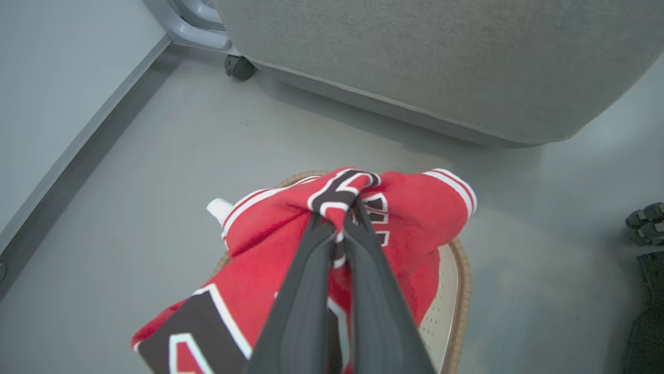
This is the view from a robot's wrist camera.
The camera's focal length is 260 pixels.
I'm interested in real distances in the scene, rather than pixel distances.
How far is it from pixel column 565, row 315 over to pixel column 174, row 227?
0.643 m
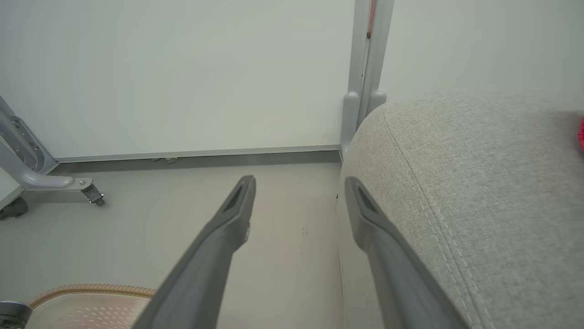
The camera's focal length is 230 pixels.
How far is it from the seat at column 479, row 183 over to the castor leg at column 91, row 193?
0.826 m
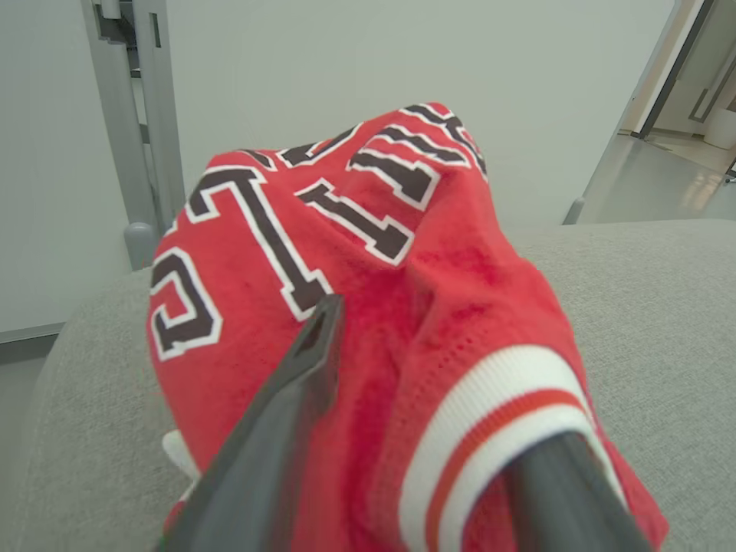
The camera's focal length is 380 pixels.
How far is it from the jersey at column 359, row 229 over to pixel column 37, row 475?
0.215 m
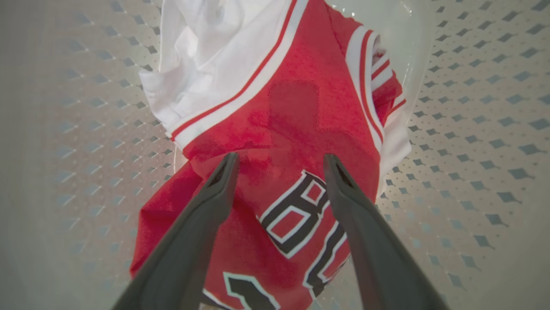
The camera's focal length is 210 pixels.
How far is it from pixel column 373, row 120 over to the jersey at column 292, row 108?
0.071 m
